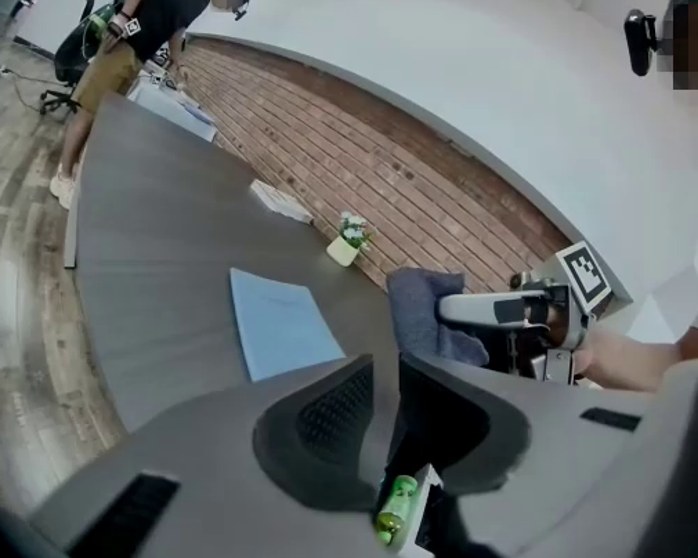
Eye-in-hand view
Q1. Guess how far the cloth seen at x=427, y=312 is from the lens. In inches, please.
A1. Around 6.6 in.

Q2. At what distance from the camera does pixel x=480, y=321 appear, in inches?
A2. Around 6.0 in.

Q3. If I'm looking through this camera, how far away is the notebook seen at x=279, y=318, in inches?
A3. Around 12.0 in.

Q4. Okay, pixel x=467, y=163 versus pixel x=243, y=238: which one's closer to the camera?
A4. Pixel x=243, y=238.

Q5. What is the true 3D distance from pixel x=243, y=238 to the notebook seen at x=279, y=318, in inches?
A5. Around 8.6 in.

Q6. Which object has the greater depth, pixel x=477, y=71 or pixel x=412, y=421?
A6. Pixel x=477, y=71.

